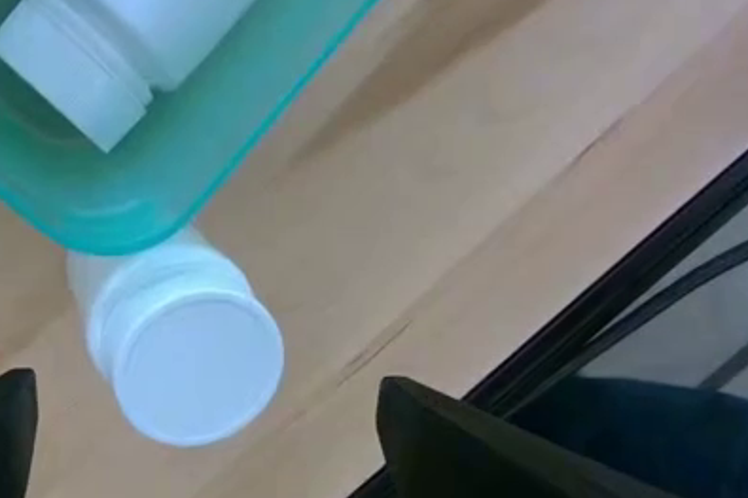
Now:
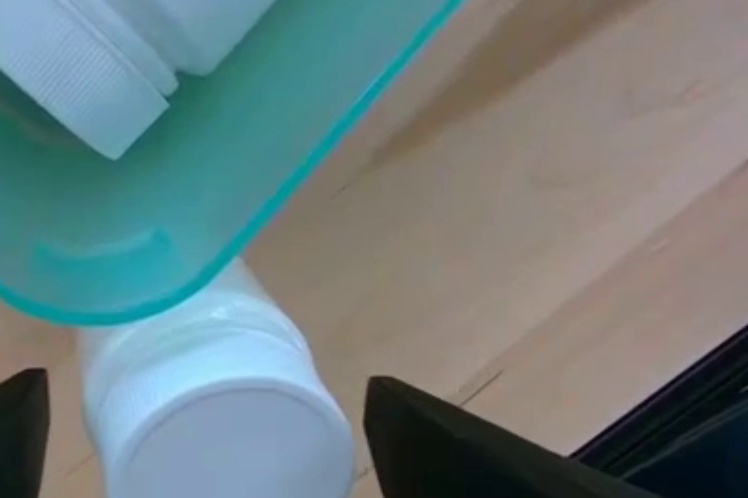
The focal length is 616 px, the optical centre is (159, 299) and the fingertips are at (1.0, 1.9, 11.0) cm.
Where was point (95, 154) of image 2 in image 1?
[93, 147]
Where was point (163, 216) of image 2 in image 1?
[143, 191]
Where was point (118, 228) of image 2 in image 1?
[112, 198]
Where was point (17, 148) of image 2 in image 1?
[34, 147]
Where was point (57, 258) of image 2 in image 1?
[72, 212]
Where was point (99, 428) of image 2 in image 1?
[103, 345]
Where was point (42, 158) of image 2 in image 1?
[53, 154]
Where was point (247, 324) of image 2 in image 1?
[204, 264]
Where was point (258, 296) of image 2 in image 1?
[210, 248]
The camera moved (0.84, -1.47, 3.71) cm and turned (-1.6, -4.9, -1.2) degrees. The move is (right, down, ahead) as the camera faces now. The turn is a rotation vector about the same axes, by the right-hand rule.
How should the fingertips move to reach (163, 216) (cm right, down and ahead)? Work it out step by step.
Match in image 1: (143, 191)
Lens distortion: small
Corrected for the turn = (143, 191) rotated by (1.6, 4.9, 1.2) degrees = (198, 173)
Shift in y = 173 - 216 = -43 px
Pixels from centre = 173 - 299 = -126 px
Depth = (focal length · move down - pixels from centre · move ahead) / shift = (616 · (-1.47) - (-126) · 3.71) / (-43) = (-905.52 - (-467.46)) / (-43) = -438.06 / (-43) = 10.2 cm
Right of the camera = (x - centre x) · depth / focal length = (163 - 159) · 10.2 / 616 = 0.1 cm
Down from the camera = (y - centre y) · depth / focal length = (216 - 299) · 10.2 / 616 = -1.4 cm
Offset = (right, down, depth) - fingertips = (0.1, -1.4, 10.2) - (1.0, 1.9, 11.0) = (-0.9, -3.3, -0.8) cm
Would closing now pinch that exact spot? no
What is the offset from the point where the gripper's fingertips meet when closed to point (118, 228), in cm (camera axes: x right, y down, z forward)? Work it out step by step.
Match in image 1: (112, 198)
Lens distortion: small
Corrected for the turn = (112, 198) rotated by (1.6, 4.9, 1.2) degrees = (167, 180)
Shift in x = 167 - 118 = 49 px
Pixels from centre = 167 - 159 = 8 px
Depth = (focal length · move right - pixels from centre · move ahead) / shift = (616 · 0.84 - 8 · 3.71) / 49 = (517.44 - 29.68) / 49 = 487.76 / 49 = 10.0 cm
Right of the camera = (x - centre x) · depth / focal length = (118 - 159) · 10.0 / 616 = -0.7 cm
Down from the camera = (y - centre y) · depth / focal length = (228 - 299) · 10.0 / 616 = -1.2 cm
Offset = (right, down, depth) - fingertips = (-0.7, -1.2, 10.0) - (1.0, 1.9, 11.0) = (-1.7, -3.1, -1.0) cm
Would closing now pinch that exact spot? no
